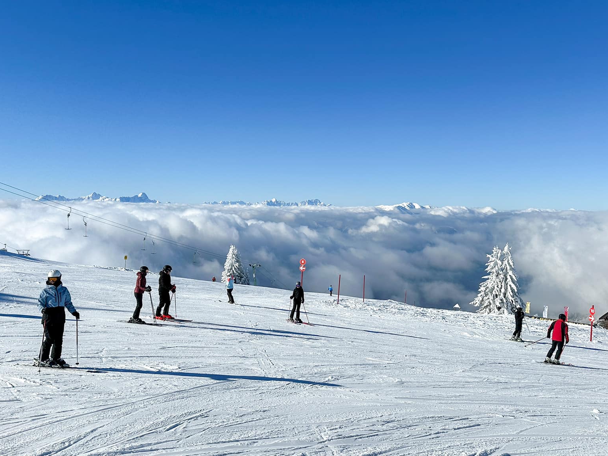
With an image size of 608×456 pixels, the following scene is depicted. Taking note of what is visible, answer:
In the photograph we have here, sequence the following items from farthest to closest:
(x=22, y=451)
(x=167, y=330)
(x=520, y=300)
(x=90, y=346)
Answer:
(x=520, y=300) → (x=167, y=330) → (x=90, y=346) → (x=22, y=451)

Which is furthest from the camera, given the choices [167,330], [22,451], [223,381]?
[167,330]

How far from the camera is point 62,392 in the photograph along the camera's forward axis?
5901 mm

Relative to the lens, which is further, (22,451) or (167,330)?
(167,330)

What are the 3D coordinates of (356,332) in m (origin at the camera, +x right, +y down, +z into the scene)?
(1.94, 4.00, 15.18)

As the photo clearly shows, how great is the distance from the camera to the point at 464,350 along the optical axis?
13.7 m

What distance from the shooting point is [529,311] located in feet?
121

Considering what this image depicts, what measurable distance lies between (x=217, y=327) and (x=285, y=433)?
837 centimetres

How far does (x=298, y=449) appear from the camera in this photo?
15.8ft

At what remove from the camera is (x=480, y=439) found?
5763 mm

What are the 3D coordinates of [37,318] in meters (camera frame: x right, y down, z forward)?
(-8.37, 2.85, 11.81)

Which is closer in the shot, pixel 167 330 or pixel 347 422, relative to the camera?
pixel 347 422

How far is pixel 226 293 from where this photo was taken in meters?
24.4

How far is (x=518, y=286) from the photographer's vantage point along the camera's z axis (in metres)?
52.8

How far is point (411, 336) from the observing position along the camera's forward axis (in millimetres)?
15603

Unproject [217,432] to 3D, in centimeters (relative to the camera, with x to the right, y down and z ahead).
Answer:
(-114, 266, 506)

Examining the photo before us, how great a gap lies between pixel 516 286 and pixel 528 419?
48.8 metres

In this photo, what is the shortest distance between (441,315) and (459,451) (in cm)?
1982

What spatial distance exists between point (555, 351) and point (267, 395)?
44.5 feet

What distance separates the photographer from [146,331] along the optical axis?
11.3m

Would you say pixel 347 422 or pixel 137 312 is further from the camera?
pixel 137 312

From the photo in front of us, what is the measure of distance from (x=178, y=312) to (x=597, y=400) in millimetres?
13162

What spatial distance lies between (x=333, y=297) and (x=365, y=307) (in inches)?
163
